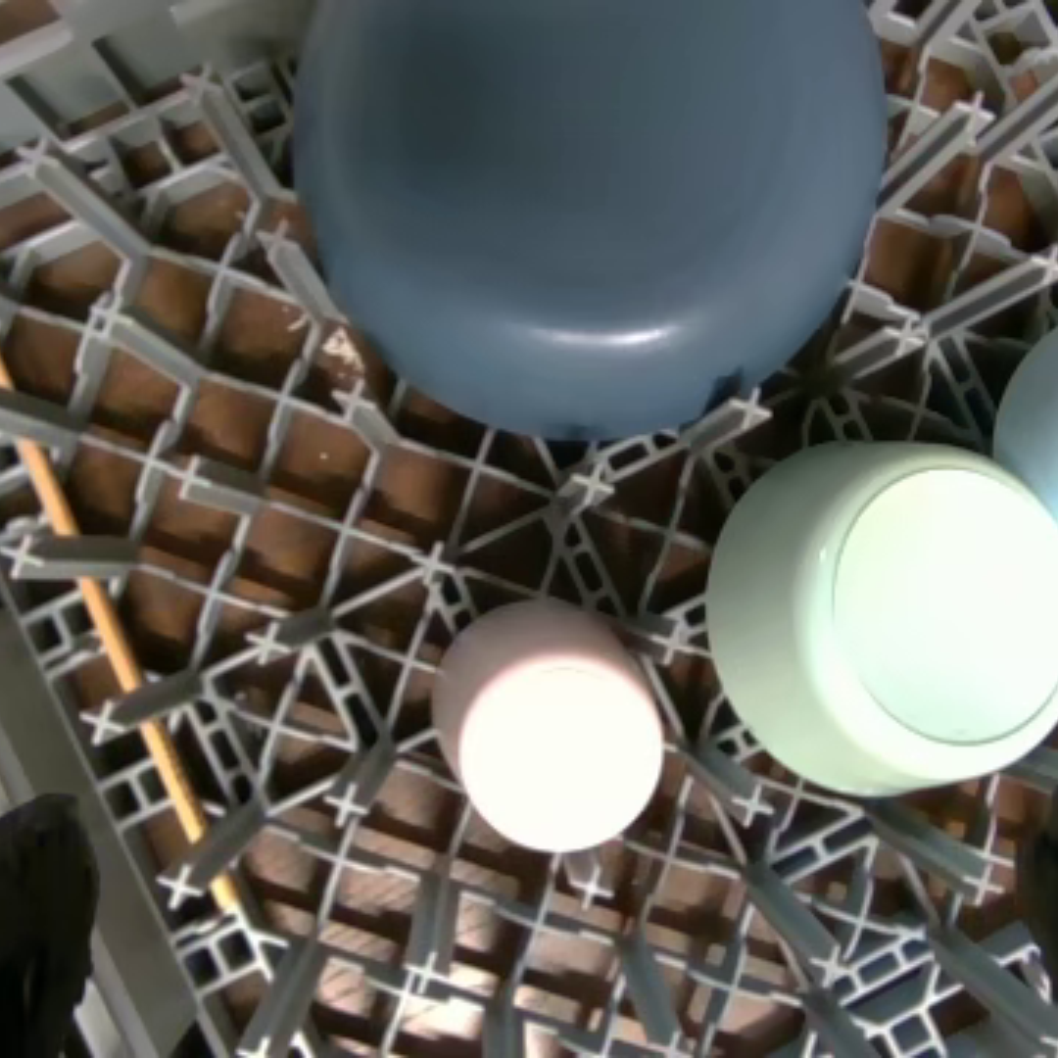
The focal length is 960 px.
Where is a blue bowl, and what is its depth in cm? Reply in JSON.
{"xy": [589, 163], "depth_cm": 28.0}
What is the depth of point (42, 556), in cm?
29.9
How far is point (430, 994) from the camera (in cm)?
35.3
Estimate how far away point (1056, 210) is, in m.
0.38
